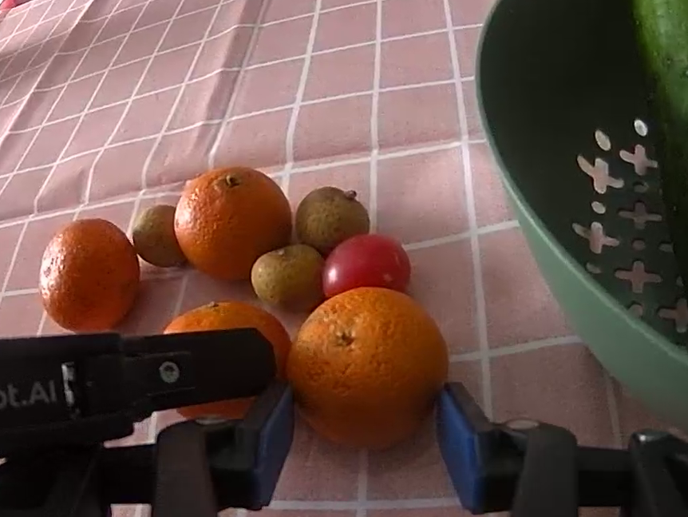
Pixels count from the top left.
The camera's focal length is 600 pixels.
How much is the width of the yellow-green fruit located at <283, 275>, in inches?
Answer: 1.0 inches
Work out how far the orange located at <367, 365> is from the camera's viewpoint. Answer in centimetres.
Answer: 15.5 centimetres
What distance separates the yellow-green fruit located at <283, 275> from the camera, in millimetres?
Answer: 200 millimetres
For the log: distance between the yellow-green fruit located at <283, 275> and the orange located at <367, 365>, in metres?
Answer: 0.058 metres
